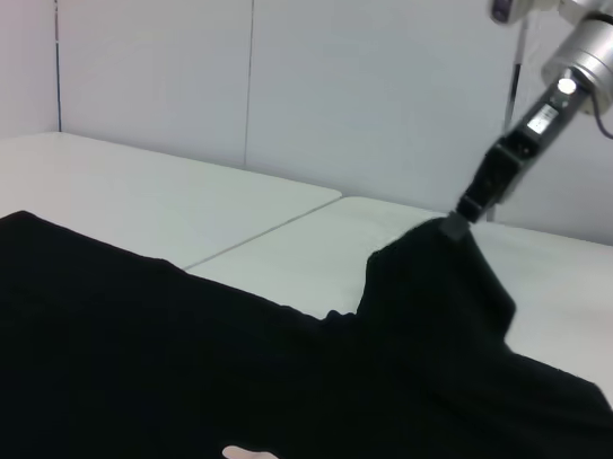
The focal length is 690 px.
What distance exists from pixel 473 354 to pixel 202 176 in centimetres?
59.6

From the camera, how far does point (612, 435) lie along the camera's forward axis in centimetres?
44.3

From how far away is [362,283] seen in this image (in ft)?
2.203

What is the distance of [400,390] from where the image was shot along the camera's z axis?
0.473 metres

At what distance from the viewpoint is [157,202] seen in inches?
34.21

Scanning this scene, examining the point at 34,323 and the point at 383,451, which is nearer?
the point at 383,451

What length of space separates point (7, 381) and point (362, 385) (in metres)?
0.236

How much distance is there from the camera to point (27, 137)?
1.153 meters

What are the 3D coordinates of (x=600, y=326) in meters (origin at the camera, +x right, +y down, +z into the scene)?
(0.259, 0.086, 0.623)

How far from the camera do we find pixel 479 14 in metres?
0.865

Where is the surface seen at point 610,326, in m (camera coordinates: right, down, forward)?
(0.268, 0.086, 0.625)

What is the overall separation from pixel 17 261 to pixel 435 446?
1.371 feet

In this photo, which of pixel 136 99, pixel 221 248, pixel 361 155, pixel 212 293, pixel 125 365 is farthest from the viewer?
pixel 136 99

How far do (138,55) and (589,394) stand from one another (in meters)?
0.871

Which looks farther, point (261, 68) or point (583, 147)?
point (261, 68)

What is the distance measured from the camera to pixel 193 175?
101.0cm

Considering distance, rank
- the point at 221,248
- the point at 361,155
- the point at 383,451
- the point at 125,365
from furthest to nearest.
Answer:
the point at 361,155 → the point at 221,248 → the point at 125,365 → the point at 383,451

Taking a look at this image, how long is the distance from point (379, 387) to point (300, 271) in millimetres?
230

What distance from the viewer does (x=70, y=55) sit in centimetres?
116.8

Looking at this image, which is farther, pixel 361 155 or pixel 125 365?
pixel 361 155

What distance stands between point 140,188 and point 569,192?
0.551m

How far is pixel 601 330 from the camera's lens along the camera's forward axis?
0.613m

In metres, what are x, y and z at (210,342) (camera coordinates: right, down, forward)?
(-0.073, 0.086, 0.522)
